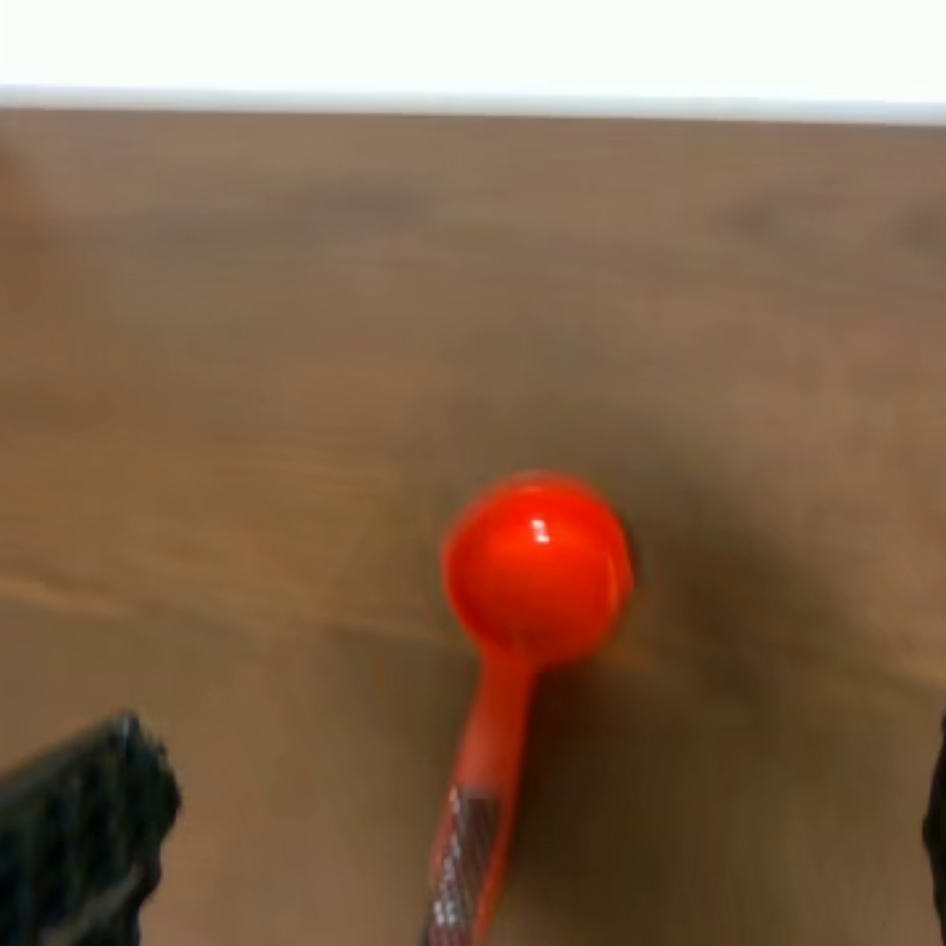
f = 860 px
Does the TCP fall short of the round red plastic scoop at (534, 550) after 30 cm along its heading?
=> Nope.
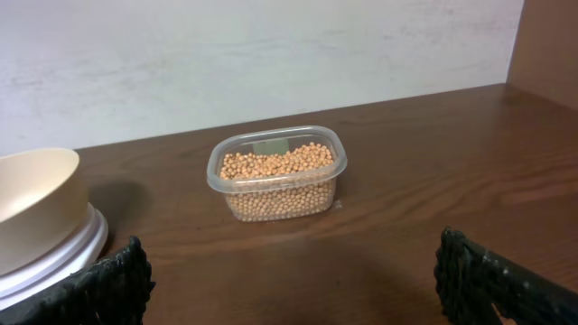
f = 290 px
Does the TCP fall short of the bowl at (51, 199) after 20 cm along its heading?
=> Nope.
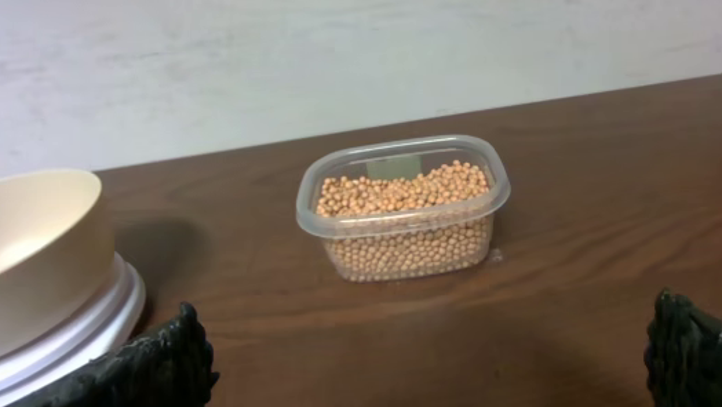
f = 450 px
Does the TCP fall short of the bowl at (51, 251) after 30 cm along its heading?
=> Nope.
